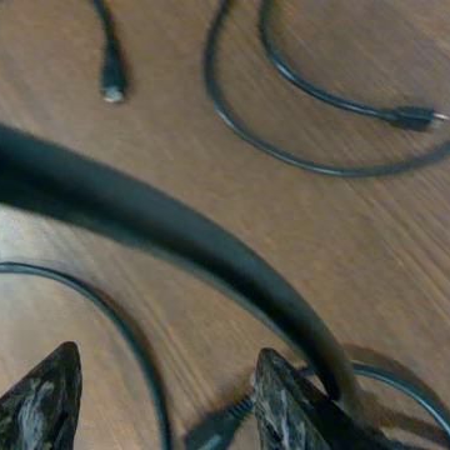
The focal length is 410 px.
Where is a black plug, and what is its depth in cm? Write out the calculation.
Position in the image: (408, 118)
Endpoints: (388, 118), (448, 118)
Span in the image = 448 - 388 = 60 px
Real span ~ 3.7 cm
Distance = focal length * real span / span in the image = 410 * 3.7 / 60 = 25.3 cm
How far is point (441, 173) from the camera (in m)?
0.23
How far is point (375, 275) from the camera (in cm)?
22.8
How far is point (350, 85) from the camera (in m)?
0.26
